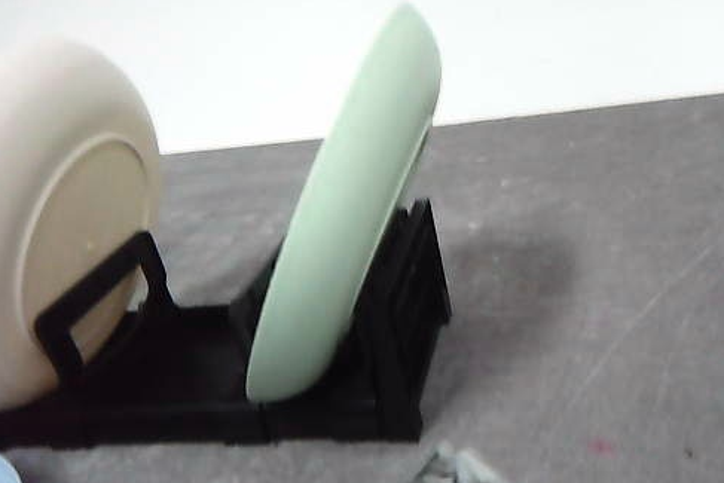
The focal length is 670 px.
As far as I can tell, the cream-white plate located at <58, 192> is 12.0 in from the camera.
The sage-green plate located at <348, 213> appears at a camera distance of 9.3 in.
The physical length of the sage-green plate located at <348, 213> comes to roughly 6.8 in.
